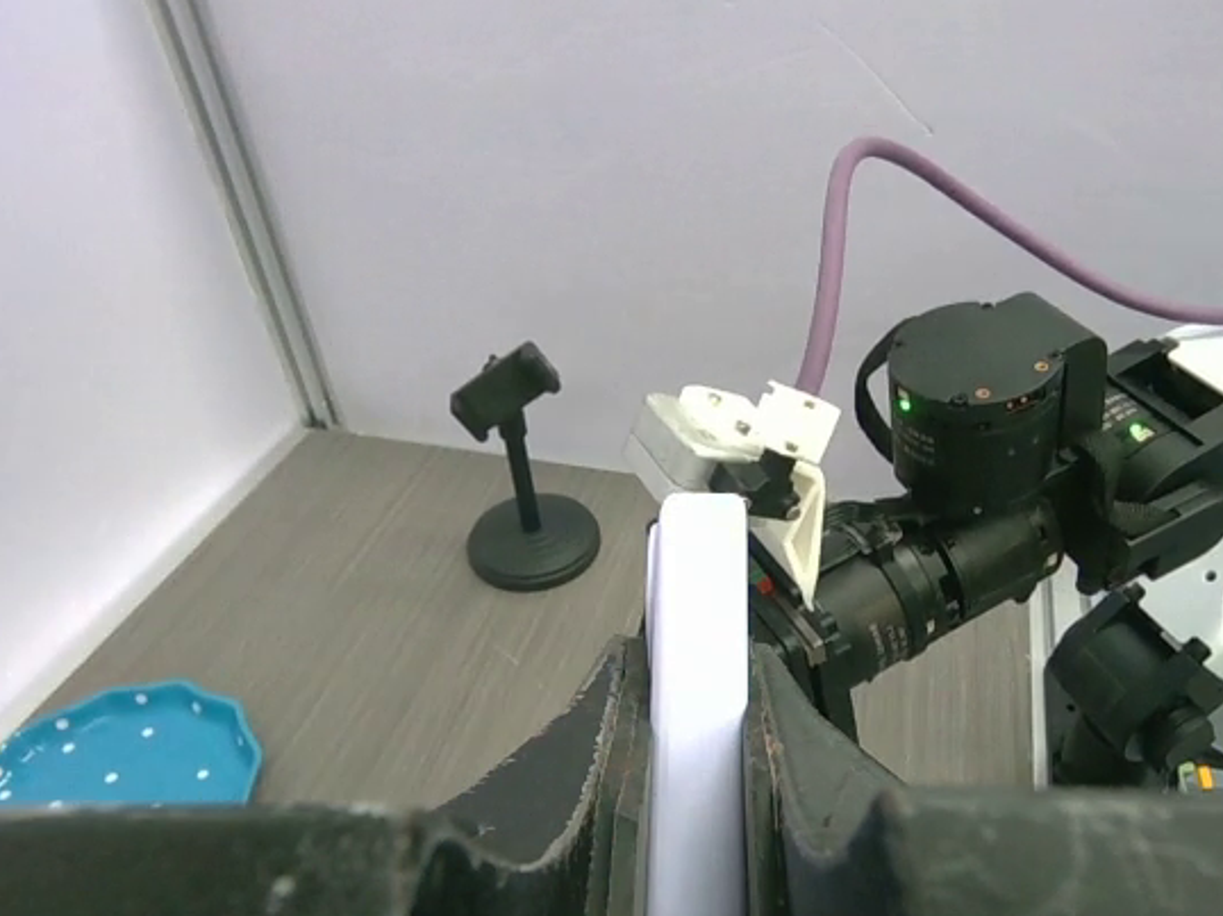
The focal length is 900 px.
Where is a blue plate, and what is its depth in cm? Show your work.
Location: (148, 744)
Edges: (0, 745), (254, 742)
Apparent size = sqrt((254 - 0)^2 + (745 - 742)^2) = 254 px
Real size ≈ 16.8 cm
Distance = focal length * real size / apparent size = 900 * 16.8 / 254 = 59.5 cm
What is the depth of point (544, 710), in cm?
63.2
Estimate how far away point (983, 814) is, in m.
0.034
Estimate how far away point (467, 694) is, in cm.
64.9
